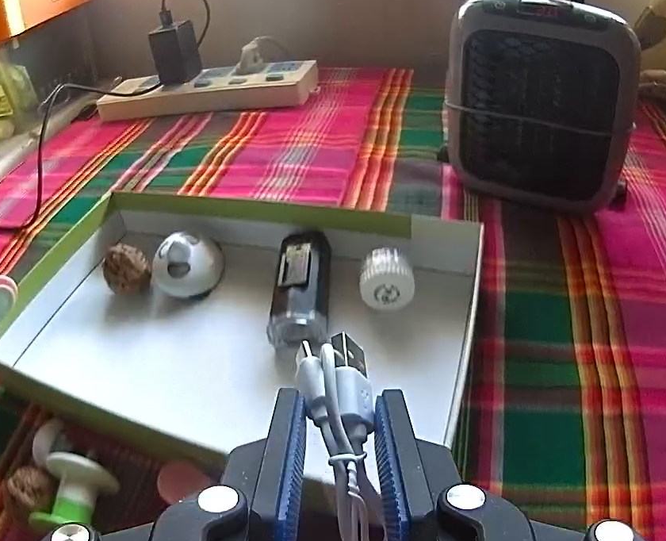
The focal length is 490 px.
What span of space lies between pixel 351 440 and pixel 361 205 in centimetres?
23.2

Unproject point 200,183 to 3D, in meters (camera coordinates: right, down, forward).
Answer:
(-0.102, -0.067, 0.365)

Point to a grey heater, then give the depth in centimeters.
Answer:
[541,107], 25.5 centimeters

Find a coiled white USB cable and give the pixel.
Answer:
(338, 393)

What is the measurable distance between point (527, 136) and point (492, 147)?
0.02 metres

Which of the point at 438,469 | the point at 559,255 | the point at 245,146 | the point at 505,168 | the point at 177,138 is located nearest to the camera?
the point at 438,469

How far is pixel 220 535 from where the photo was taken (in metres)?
0.07

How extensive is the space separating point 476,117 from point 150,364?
0.23 meters

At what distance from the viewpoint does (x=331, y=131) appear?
41.4cm

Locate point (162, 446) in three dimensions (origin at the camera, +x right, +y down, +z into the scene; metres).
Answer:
(-0.066, 0.068, 0.173)

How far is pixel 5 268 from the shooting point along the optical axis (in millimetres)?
319

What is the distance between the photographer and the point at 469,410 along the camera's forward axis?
20.0 cm

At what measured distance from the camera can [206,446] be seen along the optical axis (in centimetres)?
15.8

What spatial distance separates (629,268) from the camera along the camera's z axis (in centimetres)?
25.2

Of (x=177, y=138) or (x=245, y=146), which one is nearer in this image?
(x=245, y=146)

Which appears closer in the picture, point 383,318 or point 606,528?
point 606,528

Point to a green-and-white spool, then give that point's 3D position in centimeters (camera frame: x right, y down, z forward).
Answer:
(73, 484), at (-10.4, 8.5, 16.2)

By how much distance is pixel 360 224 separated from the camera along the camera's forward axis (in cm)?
25.9

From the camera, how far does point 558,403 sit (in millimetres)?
195

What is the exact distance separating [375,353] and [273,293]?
0.189ft
